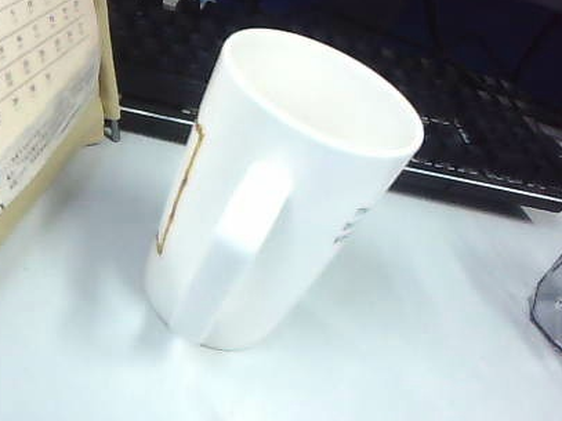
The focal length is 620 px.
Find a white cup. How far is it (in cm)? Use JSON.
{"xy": [303, 137], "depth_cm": 19.6}
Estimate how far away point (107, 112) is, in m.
0.365
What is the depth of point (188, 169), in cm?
24.1
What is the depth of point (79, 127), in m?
0.338
